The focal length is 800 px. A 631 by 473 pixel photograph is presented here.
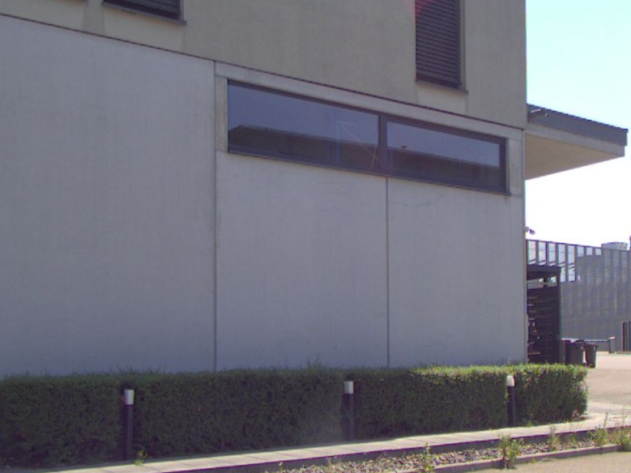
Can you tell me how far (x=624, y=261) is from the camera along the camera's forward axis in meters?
73.2

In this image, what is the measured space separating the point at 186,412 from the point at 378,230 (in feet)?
14.8

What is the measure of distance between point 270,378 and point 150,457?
177 cm

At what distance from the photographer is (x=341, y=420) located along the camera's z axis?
10.2 meters

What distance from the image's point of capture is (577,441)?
10445 mm

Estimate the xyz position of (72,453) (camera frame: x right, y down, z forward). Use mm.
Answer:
(-2526, 2166, 8163)

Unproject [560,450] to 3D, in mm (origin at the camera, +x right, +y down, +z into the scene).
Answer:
(3038, 2558, 9782)

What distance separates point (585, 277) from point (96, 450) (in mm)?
66536

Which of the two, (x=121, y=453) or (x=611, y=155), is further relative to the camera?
(x=611, y=155)

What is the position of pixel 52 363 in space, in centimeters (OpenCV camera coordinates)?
(-306, 141, 923)

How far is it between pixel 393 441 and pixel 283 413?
1350mm

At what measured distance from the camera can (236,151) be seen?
35.7 ft

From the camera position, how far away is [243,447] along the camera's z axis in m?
9.07

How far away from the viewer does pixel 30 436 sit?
7.88 meters

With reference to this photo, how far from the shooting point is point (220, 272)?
34.7ft

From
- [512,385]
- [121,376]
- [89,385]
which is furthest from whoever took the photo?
[512,385]

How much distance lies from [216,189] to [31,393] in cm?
382

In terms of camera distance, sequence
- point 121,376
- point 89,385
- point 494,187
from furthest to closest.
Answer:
point 494,187
point 121,376
point 89,385

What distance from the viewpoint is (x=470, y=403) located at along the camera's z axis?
11108 millimetres

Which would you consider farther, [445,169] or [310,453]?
[445,169]

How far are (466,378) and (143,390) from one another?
472 cm

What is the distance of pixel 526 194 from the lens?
13986 mm

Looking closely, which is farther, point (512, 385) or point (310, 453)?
point (512, 385)
